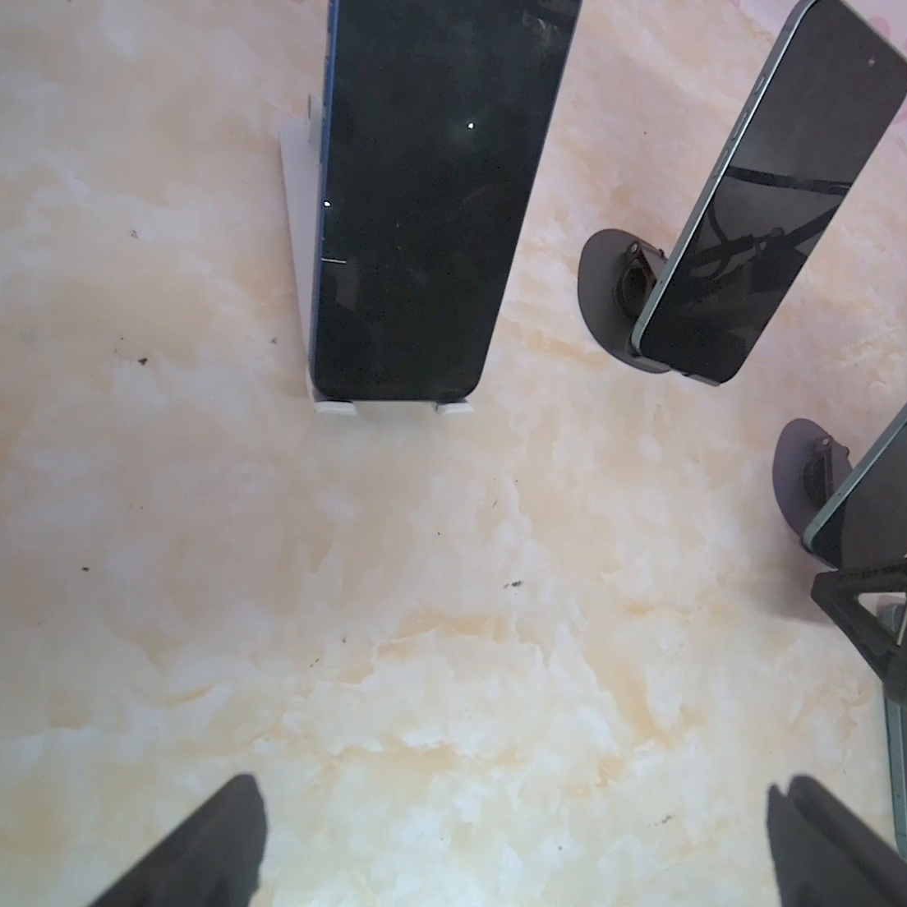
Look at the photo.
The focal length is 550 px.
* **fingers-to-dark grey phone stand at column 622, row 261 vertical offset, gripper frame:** Up 5.6 centimeters.
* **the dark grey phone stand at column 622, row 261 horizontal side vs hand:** Right.
